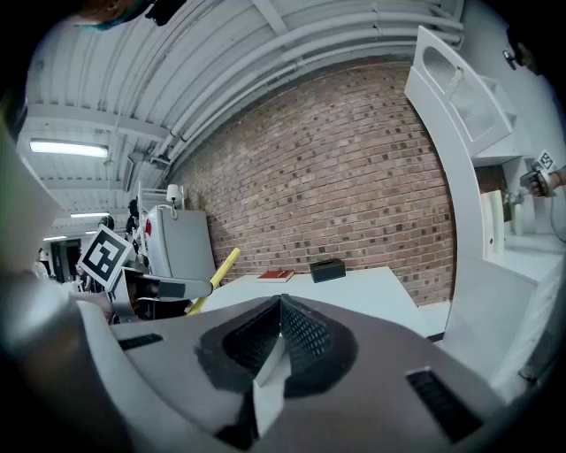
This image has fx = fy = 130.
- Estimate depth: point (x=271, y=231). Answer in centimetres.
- About 107.8 centimetres.
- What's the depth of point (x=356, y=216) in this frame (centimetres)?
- About 80.0 centimetres.
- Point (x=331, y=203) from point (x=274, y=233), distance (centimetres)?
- About 48.9 centimetres.
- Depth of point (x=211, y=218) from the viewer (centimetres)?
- About 140.3 centimetres.
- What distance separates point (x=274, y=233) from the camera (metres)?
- About 1.066 metres.
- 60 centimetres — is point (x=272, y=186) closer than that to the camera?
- No.
